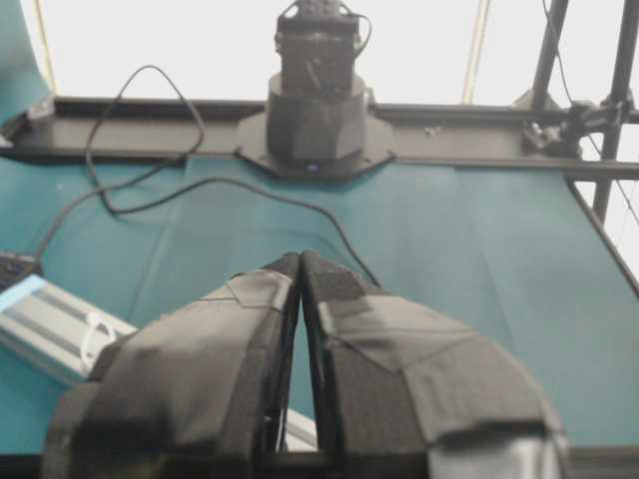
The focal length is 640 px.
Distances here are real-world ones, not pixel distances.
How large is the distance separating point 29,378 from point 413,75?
116.1 cm

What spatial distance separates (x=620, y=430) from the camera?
467 millimetres

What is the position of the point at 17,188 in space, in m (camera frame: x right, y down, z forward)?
(-0.340, -0.055, 0.741)

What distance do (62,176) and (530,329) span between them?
55.6cm

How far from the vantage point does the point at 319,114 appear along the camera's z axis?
0.74 meters

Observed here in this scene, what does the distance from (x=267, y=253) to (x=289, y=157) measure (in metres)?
0.17

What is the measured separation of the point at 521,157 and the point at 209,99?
1.458ft

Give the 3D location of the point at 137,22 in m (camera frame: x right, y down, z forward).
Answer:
(-0.355, -0.442, 1.318)

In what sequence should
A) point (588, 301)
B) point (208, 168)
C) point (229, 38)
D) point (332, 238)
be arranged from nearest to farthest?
1. point (588, 301)
2. point (332, 238)
3. point (208, 168)
4. point (229, 38)

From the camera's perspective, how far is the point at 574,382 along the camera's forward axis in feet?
1.66

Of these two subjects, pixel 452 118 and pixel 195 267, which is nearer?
pixel 195 267

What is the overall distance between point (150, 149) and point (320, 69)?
0.25m

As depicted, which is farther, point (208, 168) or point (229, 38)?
point (229, 38)

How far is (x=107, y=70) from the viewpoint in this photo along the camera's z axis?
4.532 ft

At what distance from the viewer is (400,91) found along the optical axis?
1477 millimetres

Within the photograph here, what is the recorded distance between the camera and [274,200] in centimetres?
72.7

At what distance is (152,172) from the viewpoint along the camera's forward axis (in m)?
0.77

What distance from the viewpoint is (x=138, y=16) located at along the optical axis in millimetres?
1311

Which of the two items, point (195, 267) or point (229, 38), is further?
point (229, 38)

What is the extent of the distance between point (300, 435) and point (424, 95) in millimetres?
1181

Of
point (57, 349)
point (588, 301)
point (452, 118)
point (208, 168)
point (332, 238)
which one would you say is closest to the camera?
point (57, 349)

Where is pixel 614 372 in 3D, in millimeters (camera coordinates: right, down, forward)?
(250, 112, 517)

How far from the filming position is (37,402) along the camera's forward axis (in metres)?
0.48
